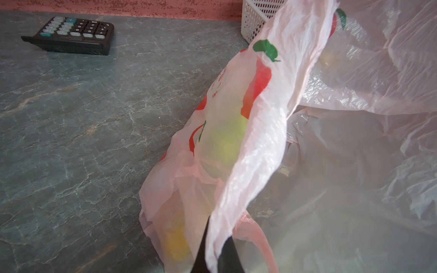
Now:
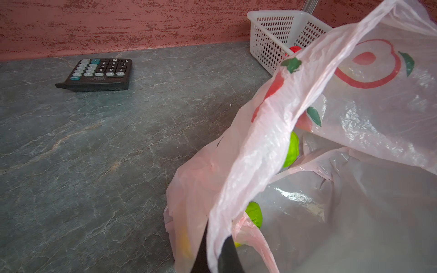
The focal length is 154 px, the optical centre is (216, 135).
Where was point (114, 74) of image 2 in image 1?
[92, 35]
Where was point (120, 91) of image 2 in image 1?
[99, 56]
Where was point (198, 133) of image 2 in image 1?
[181, 106]
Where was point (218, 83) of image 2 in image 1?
[206, 59]
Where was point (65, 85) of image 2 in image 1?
[34, 39]
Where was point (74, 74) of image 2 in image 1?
[45, 30]
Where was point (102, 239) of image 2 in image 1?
[74, 199]
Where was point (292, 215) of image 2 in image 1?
[269, 186]
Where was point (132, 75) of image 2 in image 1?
[114, 41]
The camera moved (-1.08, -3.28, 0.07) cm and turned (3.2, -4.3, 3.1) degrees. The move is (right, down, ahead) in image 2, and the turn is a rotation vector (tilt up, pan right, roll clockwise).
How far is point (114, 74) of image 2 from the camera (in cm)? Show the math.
Same point in image 1: (92, 35)
Lens distortion: small, but non-square pixels can throw off triangulation
Depth by eye ≈ 36.0 cm
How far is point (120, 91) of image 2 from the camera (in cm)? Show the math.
Same point in image 1: (99, 56)
Lens distortion: small, but non-square pixels can throw off triangulation
Depth by eye ≈ 36.3 cm
